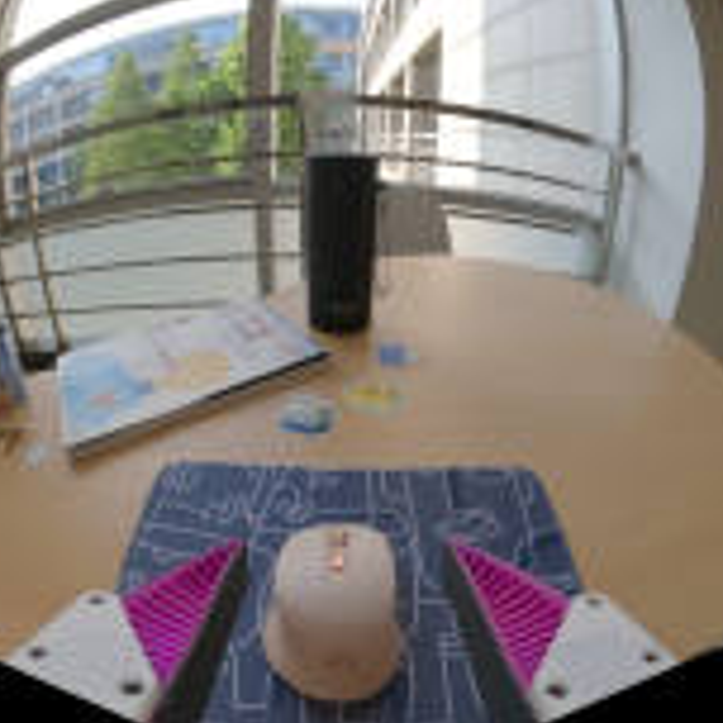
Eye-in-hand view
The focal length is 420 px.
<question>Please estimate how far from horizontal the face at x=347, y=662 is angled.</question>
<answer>50°.</answer>
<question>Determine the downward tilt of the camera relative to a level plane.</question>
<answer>31°.</answer>
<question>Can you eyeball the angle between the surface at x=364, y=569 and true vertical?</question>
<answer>74°.</answer>
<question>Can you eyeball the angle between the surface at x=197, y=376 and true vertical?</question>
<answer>88°.</answer>
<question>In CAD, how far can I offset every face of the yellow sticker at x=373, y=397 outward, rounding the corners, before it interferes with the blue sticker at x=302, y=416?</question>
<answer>0.9 in.</answer>
